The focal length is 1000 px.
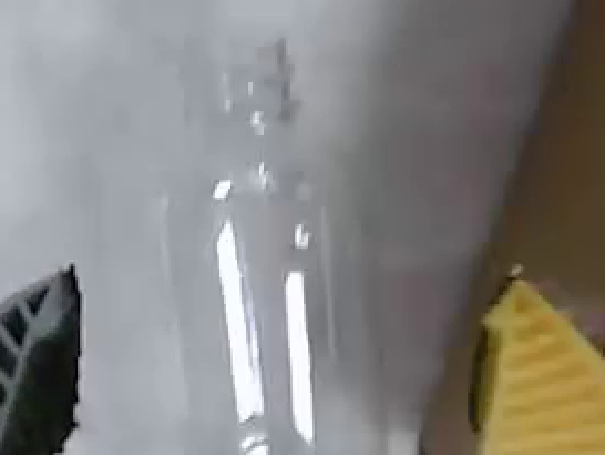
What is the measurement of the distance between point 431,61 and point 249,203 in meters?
0.045

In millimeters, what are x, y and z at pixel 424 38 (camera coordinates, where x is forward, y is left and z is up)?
(199, -24, 37)

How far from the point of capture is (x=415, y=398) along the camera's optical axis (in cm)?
22.6

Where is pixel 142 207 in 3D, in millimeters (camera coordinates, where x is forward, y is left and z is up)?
(200, 32, 4)

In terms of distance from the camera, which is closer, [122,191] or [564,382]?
[564,382]

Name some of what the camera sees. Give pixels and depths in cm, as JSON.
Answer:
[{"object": "topless bottle", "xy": [271, 338], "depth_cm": 21.4}]

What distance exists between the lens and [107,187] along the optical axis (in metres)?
0.198

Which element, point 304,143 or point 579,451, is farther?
point 304,143

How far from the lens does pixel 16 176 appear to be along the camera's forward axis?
194 millimetres

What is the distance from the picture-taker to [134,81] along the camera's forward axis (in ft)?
0.628

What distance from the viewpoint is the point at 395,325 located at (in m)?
0.218

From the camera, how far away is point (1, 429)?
0.333 ft

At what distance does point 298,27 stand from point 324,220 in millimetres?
40

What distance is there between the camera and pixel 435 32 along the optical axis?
19.9cm

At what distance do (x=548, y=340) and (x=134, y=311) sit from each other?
0.104 meters

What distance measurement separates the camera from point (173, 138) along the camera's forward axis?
0.197 metres
